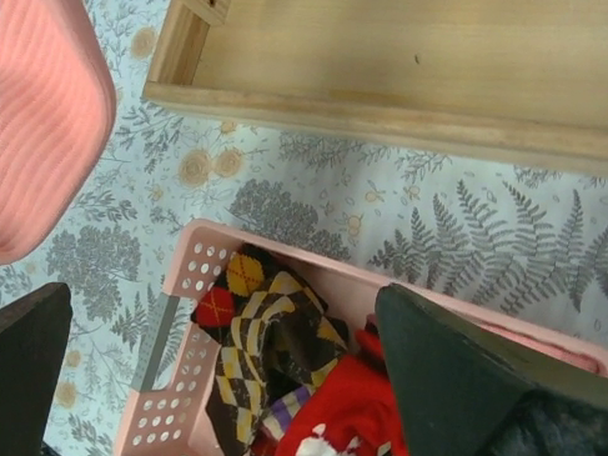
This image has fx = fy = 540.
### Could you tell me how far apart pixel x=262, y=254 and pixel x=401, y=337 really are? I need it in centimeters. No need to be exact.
31 centimeters

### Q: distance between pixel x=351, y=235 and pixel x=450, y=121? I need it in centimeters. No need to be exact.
12 centimeters

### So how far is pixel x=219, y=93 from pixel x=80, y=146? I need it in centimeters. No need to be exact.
31 centimeters

